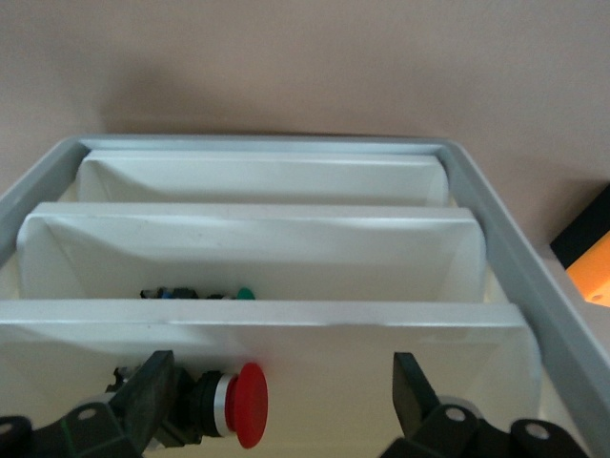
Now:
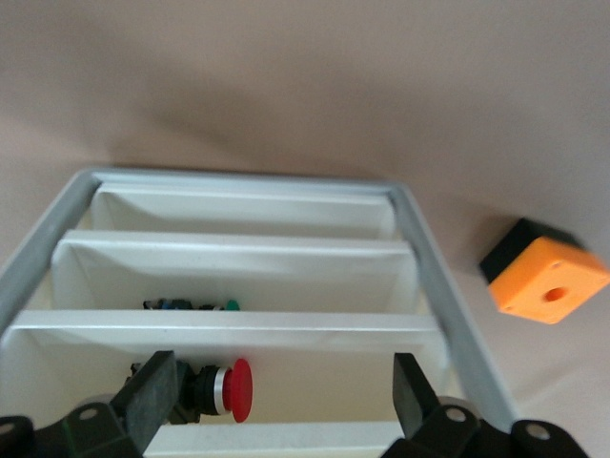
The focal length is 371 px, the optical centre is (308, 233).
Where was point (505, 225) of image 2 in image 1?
[587, 193]
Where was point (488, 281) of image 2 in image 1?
[564, 265]
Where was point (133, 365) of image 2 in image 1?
[117, 370]
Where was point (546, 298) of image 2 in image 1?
out of view
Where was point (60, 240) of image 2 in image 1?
[28, 215]
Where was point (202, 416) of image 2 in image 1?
[203, 437]
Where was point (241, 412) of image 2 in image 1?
[249, 434]
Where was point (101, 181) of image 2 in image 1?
[89, 149]
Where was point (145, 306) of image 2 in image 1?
[141, 296]
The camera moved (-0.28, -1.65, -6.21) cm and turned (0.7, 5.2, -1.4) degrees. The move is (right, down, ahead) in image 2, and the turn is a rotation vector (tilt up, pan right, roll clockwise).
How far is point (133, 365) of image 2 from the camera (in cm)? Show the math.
Match in image 1: (117, 370)
Lens distortion: small
With the camera's turn undone = (117, 370) rotated by (-0.7, -5.2, 1.4) degrees = (68, 377)
Disparity in x = 68 − 133 = -65 px
Pixels from centre = 68 − 308 = -240 px
Depth = (focal length × move right − pixels from centre × move ahead) / disparity = (371 × (-0.28) − (-240) × (-6.21)) / (-65) = (-103.88 − 1490.4) / (-65) = -1594.28 / (-65) = 24.5 cm
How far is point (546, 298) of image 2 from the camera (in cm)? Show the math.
Match in image 1: out of view, so can't triangulate
Depth ≈ 36.2 cm
